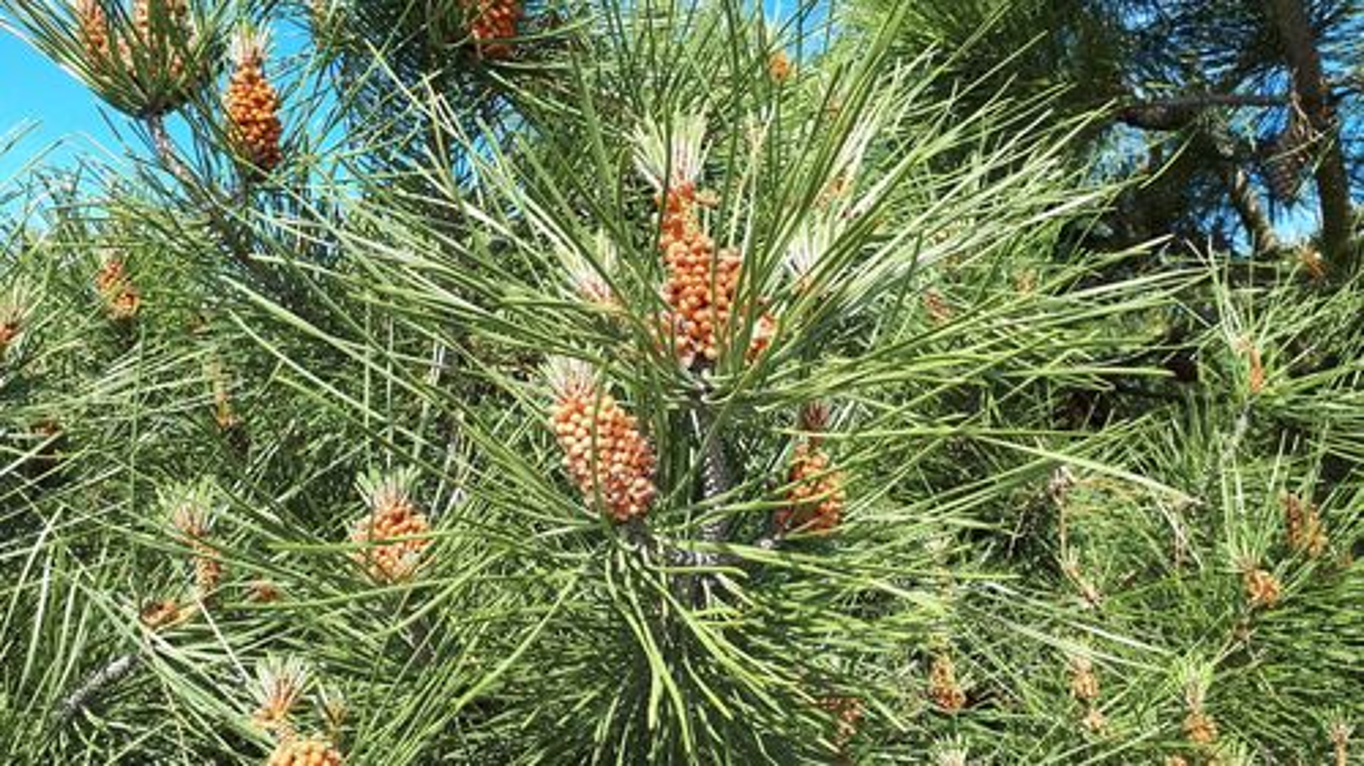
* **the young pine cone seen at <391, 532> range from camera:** 80.2 centimetres.
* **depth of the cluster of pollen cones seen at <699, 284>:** 68.1 centimetres.
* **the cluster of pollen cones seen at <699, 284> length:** 5.8 centimetres.
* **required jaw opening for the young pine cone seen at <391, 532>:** 2.9 centimetres.
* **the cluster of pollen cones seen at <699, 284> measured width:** 2.6 centimetres.
